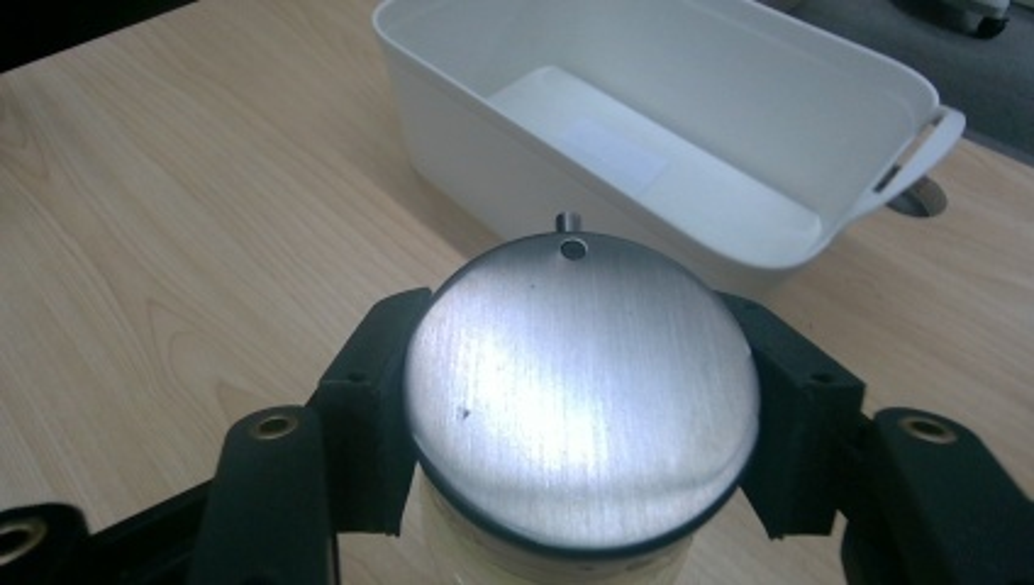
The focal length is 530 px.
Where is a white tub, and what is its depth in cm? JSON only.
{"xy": [684, 118], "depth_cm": 36.8}
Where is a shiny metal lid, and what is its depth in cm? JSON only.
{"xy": [584, 400], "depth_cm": 6.2}
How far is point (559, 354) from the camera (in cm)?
6.6
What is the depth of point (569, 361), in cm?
6.5
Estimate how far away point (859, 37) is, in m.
1.573
